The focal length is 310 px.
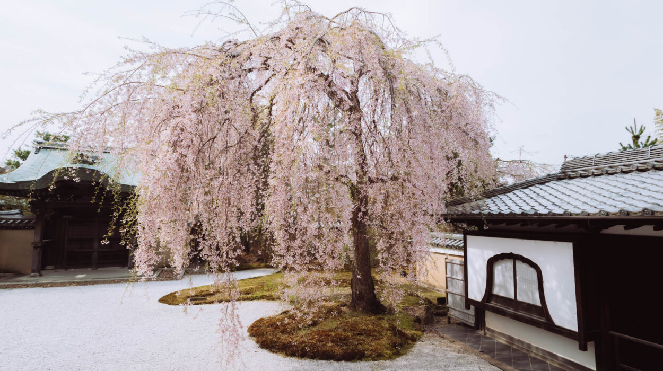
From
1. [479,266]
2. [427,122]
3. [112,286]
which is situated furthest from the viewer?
[112,286]

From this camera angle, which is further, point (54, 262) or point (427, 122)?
point (54, 262)

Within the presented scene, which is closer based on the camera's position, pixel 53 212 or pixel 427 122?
pixel 427 122

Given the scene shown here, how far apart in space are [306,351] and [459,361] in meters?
2.58

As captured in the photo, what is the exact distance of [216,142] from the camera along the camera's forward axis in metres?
4.70

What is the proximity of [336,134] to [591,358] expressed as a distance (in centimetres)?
508

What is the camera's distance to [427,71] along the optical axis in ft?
18.4

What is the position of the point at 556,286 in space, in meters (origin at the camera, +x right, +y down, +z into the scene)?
(3.50, 1.58, 4.80)

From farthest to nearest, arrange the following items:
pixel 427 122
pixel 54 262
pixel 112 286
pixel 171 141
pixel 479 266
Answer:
1. pixel 54 262
2. pixel 112 286
3. pixel 479 266
4. pixel 427 122
5. pixel 171 141

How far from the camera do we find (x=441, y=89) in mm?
5883

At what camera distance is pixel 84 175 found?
11.5 metres

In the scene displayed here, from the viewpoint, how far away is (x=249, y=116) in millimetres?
4855

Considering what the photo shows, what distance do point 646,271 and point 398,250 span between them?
370cm

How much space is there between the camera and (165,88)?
4387 mm

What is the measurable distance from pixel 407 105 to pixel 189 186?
10.8 feet

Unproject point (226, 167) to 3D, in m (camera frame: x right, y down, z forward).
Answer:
(-1.48, -0.25, 4.38)

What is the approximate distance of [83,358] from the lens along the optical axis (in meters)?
5.33

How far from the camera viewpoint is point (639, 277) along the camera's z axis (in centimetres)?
479

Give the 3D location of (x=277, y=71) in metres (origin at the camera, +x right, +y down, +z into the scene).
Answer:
(-0.82, -1.75, 4.73)

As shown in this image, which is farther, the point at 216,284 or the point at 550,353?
the point at 550,353

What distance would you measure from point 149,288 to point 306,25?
403 inches

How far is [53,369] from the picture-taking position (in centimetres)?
493

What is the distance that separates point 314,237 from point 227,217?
4.58 ft
